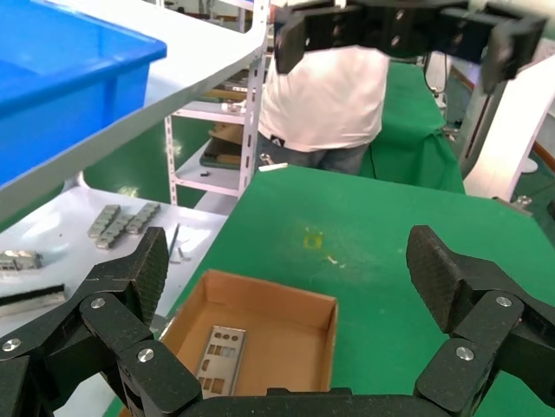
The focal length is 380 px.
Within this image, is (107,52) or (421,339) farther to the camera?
(421,339)

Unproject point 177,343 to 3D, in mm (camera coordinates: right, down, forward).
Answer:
(-122, 164, 450)

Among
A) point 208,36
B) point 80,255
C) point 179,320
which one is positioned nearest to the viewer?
point 179,320

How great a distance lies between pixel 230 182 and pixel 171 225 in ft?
2.840

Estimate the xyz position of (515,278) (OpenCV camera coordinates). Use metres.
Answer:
(0.392, 0.115, 0.634)

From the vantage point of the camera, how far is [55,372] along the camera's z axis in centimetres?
9.5

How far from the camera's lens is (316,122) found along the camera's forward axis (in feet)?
3.609

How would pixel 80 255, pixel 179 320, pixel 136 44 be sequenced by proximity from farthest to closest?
1. pixel 80 255
2. pixel 179 320
3. pixel 136 44

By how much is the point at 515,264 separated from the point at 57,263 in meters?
0.850

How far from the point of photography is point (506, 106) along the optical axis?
1658 millimetres

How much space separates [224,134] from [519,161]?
55.65 inches

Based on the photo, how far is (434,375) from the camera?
0.080 m

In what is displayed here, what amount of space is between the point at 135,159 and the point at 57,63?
7.273ft

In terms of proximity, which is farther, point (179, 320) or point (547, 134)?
point (547, 134)

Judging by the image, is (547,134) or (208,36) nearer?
(208,36)

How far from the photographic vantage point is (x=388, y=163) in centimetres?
136.2

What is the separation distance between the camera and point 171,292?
2.248 feet

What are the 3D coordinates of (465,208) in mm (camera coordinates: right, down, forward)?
(399, 1, 821)

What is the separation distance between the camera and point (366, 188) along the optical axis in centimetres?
85.8

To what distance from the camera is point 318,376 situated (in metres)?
0.444

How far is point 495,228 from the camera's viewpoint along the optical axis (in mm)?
763

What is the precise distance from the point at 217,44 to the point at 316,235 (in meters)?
0.357

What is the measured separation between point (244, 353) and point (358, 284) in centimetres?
21.8
